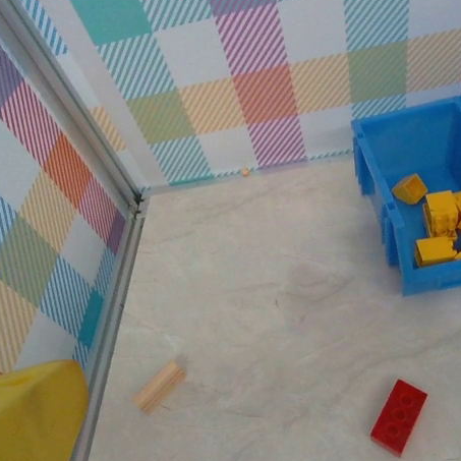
Pick the farther one: the small tan wooden block or the small red studded plastic brick at (396, 422).

The small tan wooden block.

How long is the small red studded plastic brick at (396, 422)? No need to be exact. Say it as you would aloud.

Six centimetres.

